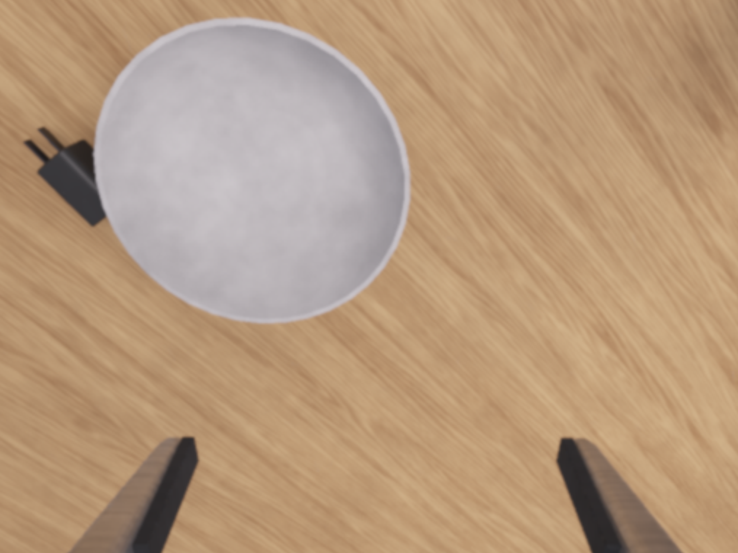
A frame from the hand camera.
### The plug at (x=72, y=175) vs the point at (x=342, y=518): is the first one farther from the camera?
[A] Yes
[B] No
B

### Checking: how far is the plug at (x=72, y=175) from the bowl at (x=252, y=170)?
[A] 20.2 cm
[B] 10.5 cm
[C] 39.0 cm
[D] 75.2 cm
B

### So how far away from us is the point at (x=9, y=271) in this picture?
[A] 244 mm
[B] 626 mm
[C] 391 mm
C

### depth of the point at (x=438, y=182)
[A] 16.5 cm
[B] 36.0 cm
B

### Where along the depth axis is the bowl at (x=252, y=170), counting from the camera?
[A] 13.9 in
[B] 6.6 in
A

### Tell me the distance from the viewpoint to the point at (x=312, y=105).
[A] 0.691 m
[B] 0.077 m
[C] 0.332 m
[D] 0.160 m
C

